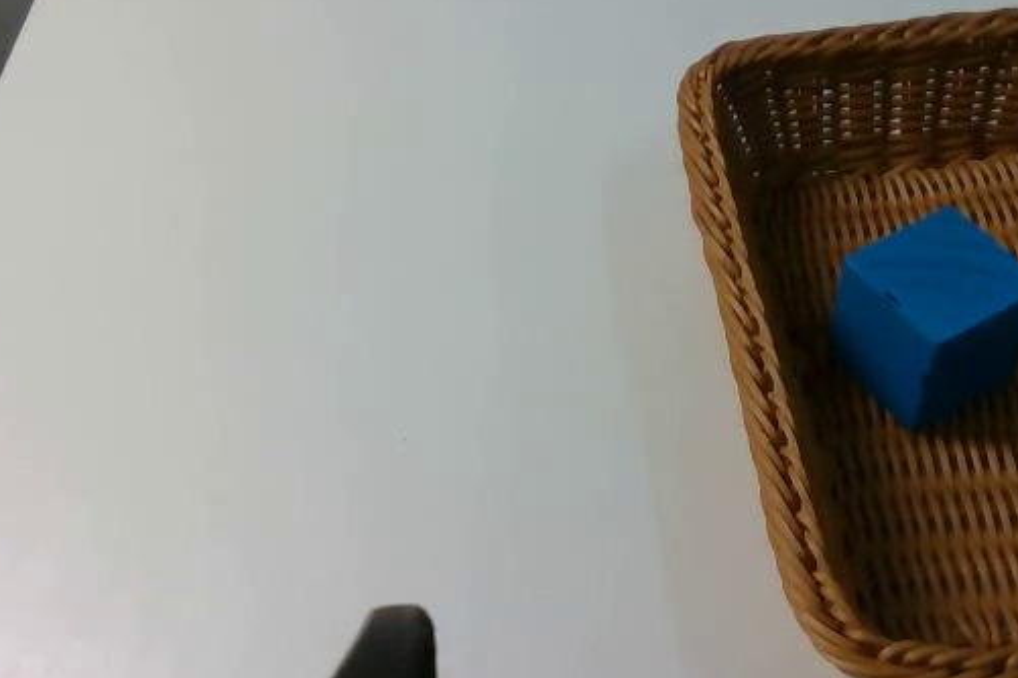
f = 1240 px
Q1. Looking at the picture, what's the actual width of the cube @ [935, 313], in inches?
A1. Just about 2.8 in.

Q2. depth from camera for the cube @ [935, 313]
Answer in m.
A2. That's 0.433 m.

